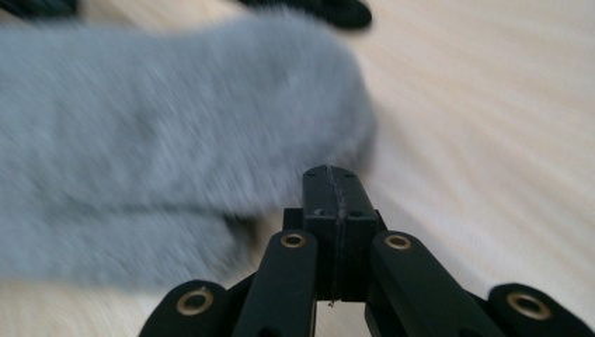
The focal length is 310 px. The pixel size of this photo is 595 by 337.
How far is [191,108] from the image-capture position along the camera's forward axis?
0.423ft

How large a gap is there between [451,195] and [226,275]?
0.345 ft

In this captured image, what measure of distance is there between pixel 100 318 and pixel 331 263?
0.129 metres

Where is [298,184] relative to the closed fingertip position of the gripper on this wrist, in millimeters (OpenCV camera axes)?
(-8, -2, 9)

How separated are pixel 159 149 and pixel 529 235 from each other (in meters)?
0.162

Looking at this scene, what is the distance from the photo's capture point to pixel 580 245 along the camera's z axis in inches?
4.90

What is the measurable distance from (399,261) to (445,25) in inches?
6.79

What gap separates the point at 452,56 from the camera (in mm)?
172

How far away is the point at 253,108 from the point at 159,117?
40 mm

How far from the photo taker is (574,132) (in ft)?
0.472

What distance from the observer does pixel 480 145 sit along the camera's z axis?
0.148m

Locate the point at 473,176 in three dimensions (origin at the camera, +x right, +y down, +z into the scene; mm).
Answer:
(83, 3, 143)

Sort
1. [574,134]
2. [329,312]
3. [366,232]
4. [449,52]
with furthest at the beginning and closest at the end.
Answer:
1. [449,52]
2. [574,134]
3. [329,312]
4. [366,232]

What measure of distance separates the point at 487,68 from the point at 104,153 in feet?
0.639

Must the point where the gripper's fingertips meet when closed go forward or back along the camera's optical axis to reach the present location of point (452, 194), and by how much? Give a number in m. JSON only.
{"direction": "forward", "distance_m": 0.028}

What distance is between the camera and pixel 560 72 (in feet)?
0.518

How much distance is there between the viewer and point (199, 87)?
12.7 cm

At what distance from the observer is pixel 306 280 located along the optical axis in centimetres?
5.8

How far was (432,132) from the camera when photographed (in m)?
0.155

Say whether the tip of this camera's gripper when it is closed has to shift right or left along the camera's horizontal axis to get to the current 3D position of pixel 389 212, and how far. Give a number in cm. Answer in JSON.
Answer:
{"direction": "right", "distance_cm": 3.4}

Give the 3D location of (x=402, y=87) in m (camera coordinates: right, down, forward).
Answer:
(0.059, -0.045, 0.169)

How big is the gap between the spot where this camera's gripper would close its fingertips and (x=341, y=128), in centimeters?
3.0

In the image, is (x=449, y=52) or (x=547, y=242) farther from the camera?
(x=449, y=52)

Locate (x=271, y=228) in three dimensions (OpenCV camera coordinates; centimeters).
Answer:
(-1.1, 2.6, 13.5)

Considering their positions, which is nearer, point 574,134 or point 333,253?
point 333,253

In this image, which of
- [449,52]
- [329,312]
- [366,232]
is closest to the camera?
[366,232]
